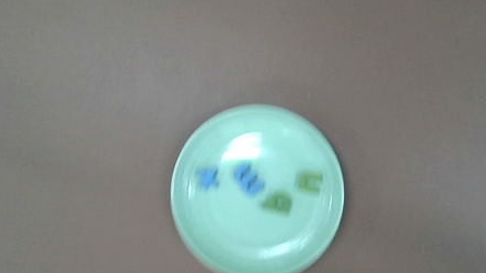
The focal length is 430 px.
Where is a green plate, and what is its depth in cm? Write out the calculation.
Position in the image: (257, 191)
Edge pixels: (171, 194), (343, 194)
Size in the image = 343 - 171 = 172 px
Physical size ~ 19.8 cm
Depth = focal length * physical size / size in the image = 430 * 19.8 / 172 = 49.5 cm
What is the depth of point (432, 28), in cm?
48.3
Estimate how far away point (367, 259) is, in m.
0.505
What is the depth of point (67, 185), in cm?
54.4
